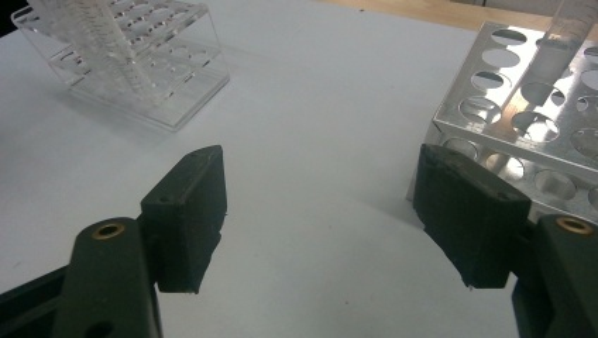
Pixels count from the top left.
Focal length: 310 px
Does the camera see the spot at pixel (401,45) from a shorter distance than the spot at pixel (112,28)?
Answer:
No.
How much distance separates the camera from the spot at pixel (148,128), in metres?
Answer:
~0.267 meters.
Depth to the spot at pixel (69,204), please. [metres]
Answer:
~0.224 meters.
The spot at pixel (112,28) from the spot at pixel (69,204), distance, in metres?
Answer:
~0.132 meters.
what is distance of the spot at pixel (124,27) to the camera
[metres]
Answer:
~0.237 meters.
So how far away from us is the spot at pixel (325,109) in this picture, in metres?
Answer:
~0.263 meters.
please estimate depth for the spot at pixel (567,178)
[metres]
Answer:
~0.131 meters.
